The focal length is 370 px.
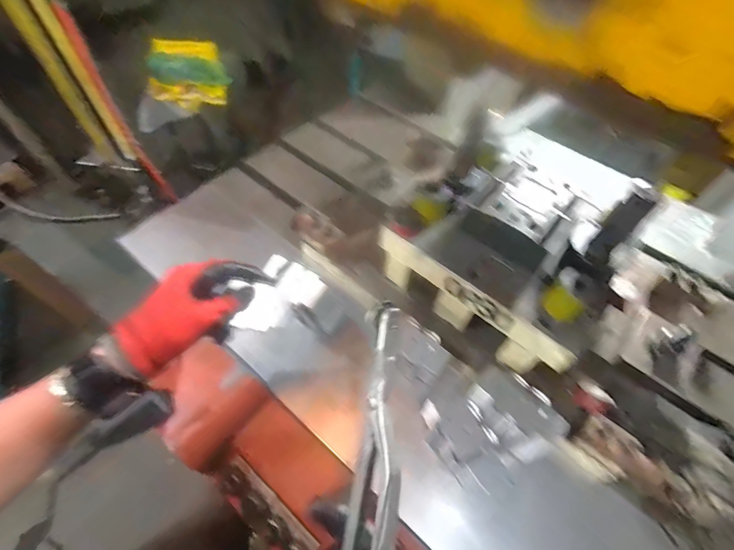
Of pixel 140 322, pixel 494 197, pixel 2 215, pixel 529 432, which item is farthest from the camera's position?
pixel 2 215

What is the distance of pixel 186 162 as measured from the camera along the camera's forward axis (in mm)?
1790

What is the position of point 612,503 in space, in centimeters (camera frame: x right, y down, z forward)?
(30.4, 28.3, 46.1)

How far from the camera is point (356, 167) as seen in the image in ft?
2.431

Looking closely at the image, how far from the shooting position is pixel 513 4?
0.152m

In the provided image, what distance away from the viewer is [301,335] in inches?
23.84

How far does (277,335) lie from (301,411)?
0.462 ft

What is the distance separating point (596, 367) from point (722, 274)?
369mm

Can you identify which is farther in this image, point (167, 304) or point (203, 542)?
point (203, 542)

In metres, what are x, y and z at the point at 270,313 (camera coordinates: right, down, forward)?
(-0.130, 0.052, 0.503)

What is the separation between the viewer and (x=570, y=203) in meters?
0.490

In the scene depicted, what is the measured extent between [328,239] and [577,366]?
41.1cm

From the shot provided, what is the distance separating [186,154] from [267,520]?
5.599ft

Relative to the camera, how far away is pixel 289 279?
50.2cm

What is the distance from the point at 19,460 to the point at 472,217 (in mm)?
601

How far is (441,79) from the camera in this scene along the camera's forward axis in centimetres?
99.0

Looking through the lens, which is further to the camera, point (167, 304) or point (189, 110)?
point (189, 110)

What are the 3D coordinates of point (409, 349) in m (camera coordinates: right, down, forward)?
(0.058, 0.103, 0.511)

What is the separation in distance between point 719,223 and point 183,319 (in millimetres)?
1222

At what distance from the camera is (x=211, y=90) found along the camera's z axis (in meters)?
1.600

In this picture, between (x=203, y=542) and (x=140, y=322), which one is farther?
(x=203, y=542)

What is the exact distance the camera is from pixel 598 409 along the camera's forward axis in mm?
476

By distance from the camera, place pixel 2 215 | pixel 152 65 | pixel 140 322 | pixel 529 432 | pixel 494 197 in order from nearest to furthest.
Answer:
pixel 140 322
pixel 529 432
pixel 494 197
pixel 152 65
pixel 2 215
